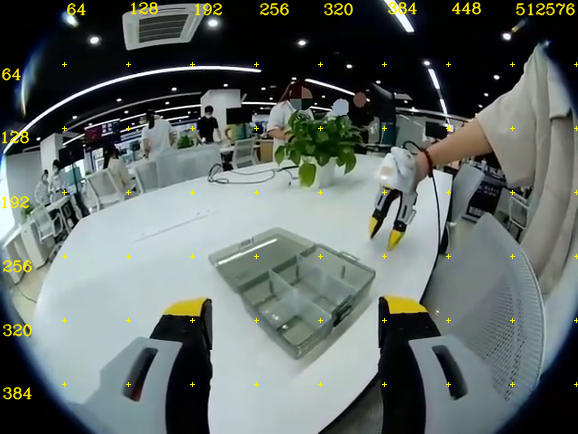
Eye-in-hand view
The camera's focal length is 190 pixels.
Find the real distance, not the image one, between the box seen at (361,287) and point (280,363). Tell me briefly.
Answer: Around 13.8 centimeters.
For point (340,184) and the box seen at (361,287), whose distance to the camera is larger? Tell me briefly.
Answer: Point (340,184) lies farther out.
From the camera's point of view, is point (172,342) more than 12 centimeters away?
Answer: Nope.
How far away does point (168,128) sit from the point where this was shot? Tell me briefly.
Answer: It's 178.2 centimeters away.
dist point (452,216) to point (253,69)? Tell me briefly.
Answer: About 471.1 centimeters, straight-line.
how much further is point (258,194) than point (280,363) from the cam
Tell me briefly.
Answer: That's about 52.7 centimeters.
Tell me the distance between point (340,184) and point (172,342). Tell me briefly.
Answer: Around 81.1 centimeters, point to point.
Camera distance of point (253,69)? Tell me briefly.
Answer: Around 343.3 centimeters.
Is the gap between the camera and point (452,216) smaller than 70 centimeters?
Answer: Nope.
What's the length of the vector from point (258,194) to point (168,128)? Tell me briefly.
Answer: I get 202.9 centimeters.
